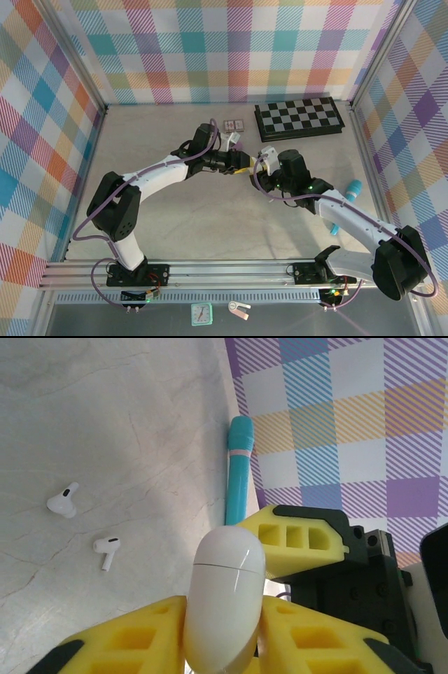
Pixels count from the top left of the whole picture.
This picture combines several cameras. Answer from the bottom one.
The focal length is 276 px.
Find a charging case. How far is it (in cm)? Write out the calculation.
Location: (224, 562)
Edge pixels: (187, 595), (261, 605)
Size in the image = √((261 − 187)² + (605 − 595)²) = 75 px
True size ≈ 2.0 cm
Depth = focal length × true size ÷ size in the image = 276 × 2.0 ÷ 75 = 7.4 cm
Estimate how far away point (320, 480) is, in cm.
61.4
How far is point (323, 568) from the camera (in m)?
0.14
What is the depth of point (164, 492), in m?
0.33
